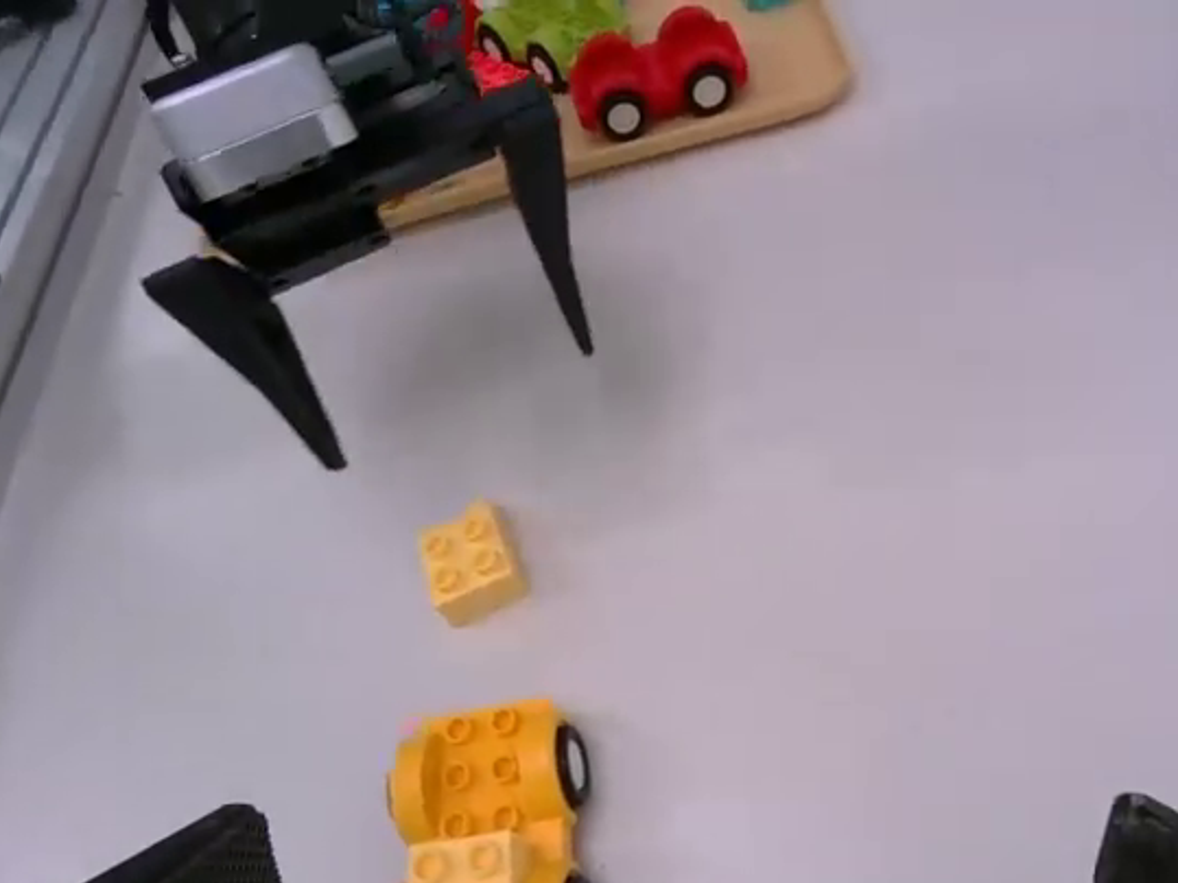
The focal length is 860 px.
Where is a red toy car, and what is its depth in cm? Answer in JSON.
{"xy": [691, 71], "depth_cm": 44.7}
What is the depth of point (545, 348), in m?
0.403
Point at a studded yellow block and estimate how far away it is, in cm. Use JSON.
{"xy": [473, 569], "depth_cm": 32.2}
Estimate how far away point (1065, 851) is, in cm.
25.2
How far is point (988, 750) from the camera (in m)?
0.271
